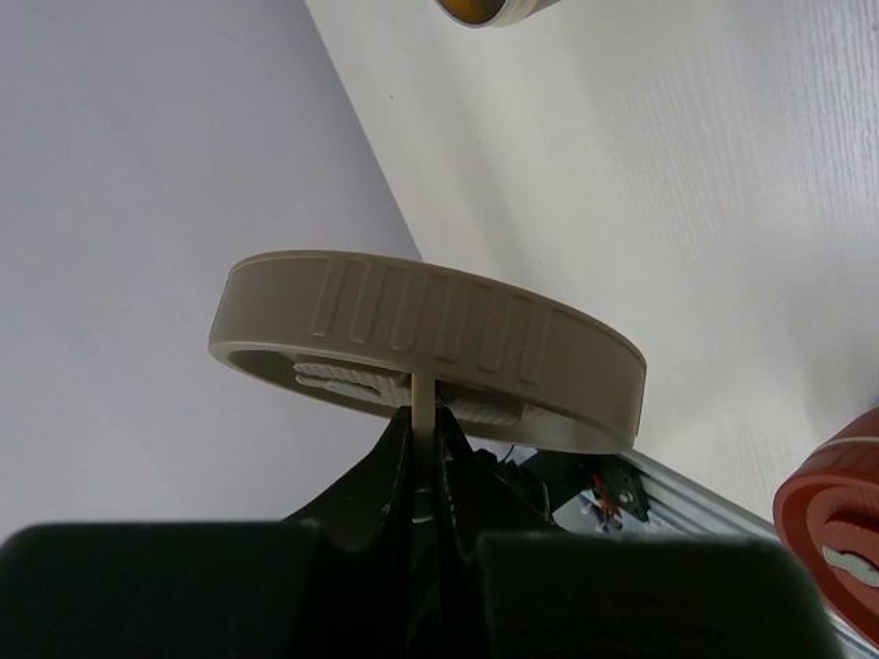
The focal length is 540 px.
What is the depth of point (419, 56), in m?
0.458
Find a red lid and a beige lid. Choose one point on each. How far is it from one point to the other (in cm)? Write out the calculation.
Red lid: pixel (826, 511), depth ~ 24.0 cm
Beige lid: pixel (331, 326), depth ~ 10.6 cm
Difference across the image ~ 21.2 cm
Depth difference = 24.0 - 10.6 = 13.4 cm
Distance = sqrt(difference across the image**2 + depth difference**2) = sqrt(21.2**2 + 13.4**2) = 25.1 cm
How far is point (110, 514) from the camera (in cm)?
70.7
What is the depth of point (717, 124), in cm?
25.0
